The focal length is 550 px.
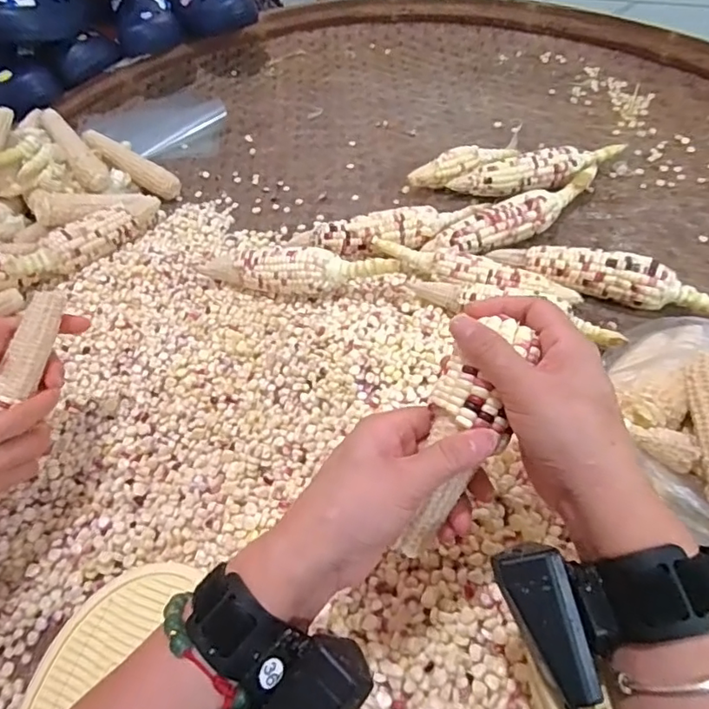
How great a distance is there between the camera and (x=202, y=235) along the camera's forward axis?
71.1 cm

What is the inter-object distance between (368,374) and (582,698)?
0.308m

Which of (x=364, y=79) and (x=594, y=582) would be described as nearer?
(x=594, y=582)

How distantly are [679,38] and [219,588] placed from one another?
96.8 cm

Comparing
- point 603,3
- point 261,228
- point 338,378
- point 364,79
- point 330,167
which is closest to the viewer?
point 338,378

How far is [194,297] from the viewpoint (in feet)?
2.035

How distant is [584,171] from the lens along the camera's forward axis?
0.700 metres

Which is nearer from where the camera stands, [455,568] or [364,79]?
[455,568]

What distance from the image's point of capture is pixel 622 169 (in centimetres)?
74.0

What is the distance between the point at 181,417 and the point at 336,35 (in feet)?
2.976

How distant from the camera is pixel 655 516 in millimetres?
263

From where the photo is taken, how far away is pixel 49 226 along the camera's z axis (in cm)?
66.9

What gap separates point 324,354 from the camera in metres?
0.542

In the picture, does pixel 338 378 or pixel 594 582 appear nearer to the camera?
pixel 594 582

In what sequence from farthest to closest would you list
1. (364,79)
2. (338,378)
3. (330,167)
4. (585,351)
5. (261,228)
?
(364,79), (330,167), (261,228), (338,378), (585,351)

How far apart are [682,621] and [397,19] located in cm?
112.9

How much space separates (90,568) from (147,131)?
0.752 meters

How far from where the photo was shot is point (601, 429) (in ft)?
0.897

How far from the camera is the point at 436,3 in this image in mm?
1037

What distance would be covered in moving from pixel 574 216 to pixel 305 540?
0.572m

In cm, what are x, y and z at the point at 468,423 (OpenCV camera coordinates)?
(6.4, 3.9, 31.6)

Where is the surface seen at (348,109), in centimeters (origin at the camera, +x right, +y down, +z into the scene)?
(-1.1, -42.6, 92.8)

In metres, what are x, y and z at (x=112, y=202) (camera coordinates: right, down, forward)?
(-0.327, -0.205, 0.714)
